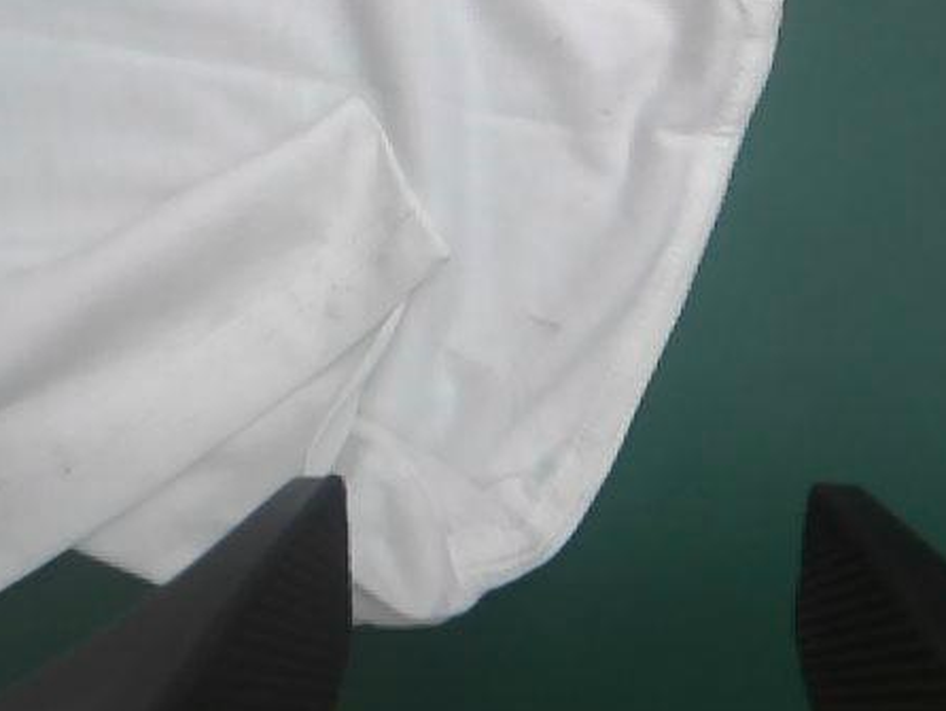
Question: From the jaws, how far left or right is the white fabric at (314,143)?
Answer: left: 6.0 centimeters

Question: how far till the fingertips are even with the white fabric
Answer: 13.8 centimeters

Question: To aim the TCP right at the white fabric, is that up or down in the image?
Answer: up

